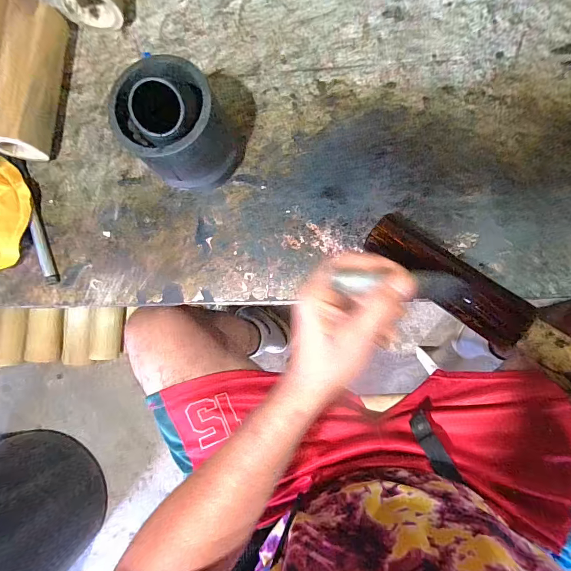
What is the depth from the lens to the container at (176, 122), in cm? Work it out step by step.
Edges: (135, 62), (211, 188)
Real size across the line of sight ≈ 15.7 cm
Apparent size = √((211 − 135)² + (188 − 62)²) = 147 px
Focal length ≈ 350 px
Depth = focal length × real size ÷ apparent size = 350 × 15.7 ÷ 147 = 37.4 cm
